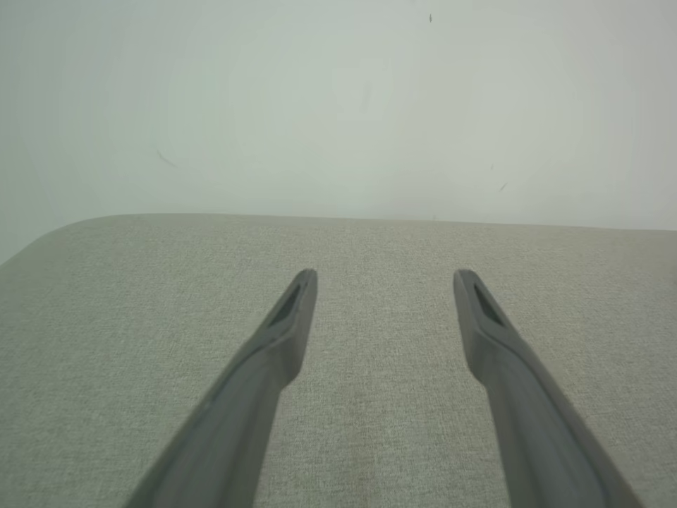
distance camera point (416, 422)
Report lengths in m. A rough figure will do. 0.21
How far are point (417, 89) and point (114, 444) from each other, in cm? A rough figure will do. 53
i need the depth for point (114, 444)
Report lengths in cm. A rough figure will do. 20
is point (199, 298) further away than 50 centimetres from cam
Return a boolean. False
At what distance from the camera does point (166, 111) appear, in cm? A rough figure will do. 52
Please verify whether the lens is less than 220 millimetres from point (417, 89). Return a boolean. False
